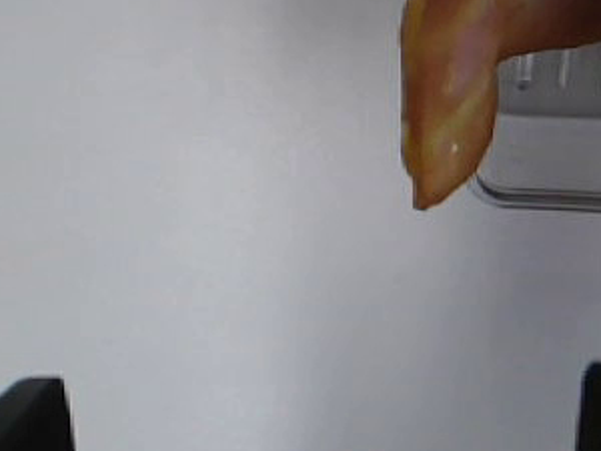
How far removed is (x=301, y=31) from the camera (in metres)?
0.247

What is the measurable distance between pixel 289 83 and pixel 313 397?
0.299 feet

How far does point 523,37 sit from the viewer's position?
0.234 meters

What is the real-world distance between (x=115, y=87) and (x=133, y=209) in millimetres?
34

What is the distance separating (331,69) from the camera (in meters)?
0.250

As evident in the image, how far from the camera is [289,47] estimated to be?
24.9 cm

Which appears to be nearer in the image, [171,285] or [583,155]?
[583,155]

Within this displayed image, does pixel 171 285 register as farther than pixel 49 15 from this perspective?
Yes

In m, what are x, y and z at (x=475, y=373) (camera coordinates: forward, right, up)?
(0.276, 0.049, -0.041)

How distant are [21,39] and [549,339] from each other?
16.1cm

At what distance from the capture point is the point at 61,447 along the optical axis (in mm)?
115

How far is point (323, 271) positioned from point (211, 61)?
6.4 centimetres

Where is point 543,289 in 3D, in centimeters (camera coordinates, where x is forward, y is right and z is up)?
(26.5, 6.5, -1.7)

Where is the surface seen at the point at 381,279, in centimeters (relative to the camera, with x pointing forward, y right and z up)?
(26.9, 2.2, -1.5)

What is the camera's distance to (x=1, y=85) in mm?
259

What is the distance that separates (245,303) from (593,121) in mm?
105

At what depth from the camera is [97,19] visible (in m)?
0.251

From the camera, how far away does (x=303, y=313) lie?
0.899 feet

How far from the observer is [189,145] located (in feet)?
0.853

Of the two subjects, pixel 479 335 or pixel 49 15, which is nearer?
pixel 49 15

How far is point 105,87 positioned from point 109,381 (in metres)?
0.086
